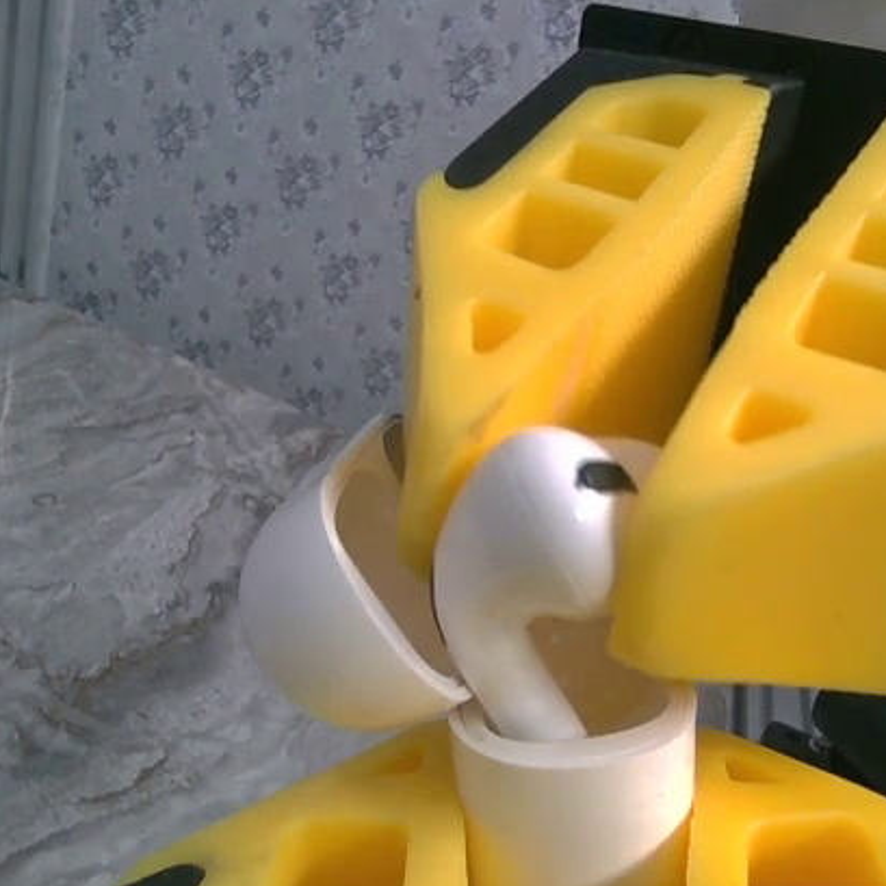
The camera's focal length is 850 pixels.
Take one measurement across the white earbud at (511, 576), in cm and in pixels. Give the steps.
True size ≈ 1.4 cm
Endpoints: (434, 558), (607, 599)
Apparent size = √((607 - 434)² + (599 - 558)²) = 178 px
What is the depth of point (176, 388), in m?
0.669
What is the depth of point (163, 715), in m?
0.399
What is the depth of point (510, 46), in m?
0.645
